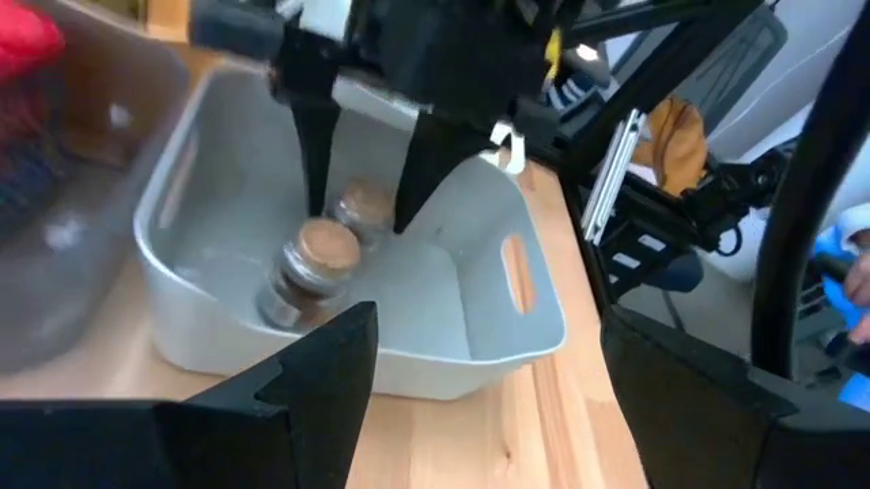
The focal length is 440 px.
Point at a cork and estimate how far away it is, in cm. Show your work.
Pixel: (328, 239)
Opposite edges: (304, 223), (351, 270)
Size in pixels = √((351 - 304)² + (270 - 223)²) = 66 px
Real size ≈ 3.1 cm
Distance = focal length · real size / size in pixels = 440 · 3.1 / 66 = 20.7 cm
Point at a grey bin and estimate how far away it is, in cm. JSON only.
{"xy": [222, 208], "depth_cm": 25.3}
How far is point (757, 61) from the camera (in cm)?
130.0
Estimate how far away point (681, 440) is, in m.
0.07
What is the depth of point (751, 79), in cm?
133.1
